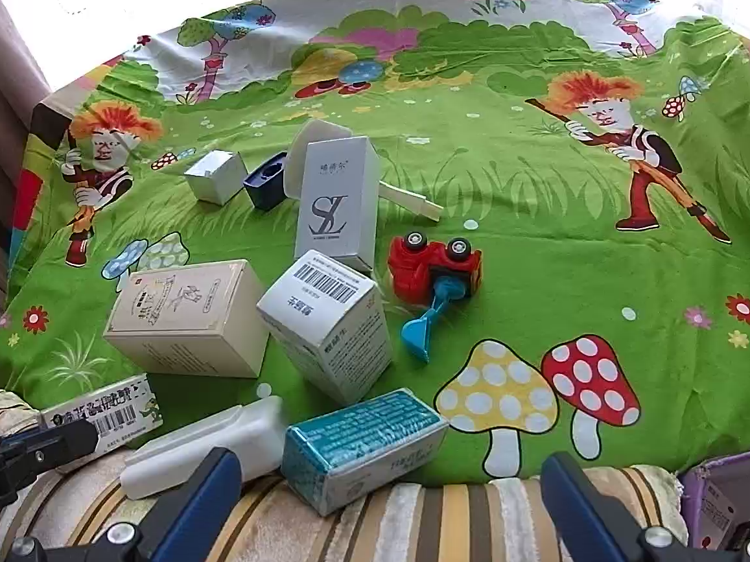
Which of the silver cube near column 216, row 176 or the red toy vehicle would come nearer the other if slid rightward in the camera's view?
The silver cube.
To put a marker next to the silver cube near column 216, row 176 on the side farthest from the red toy vehicle, should it go on the right or left of the silver cube near column 216, row 176 in the photo?
Left.
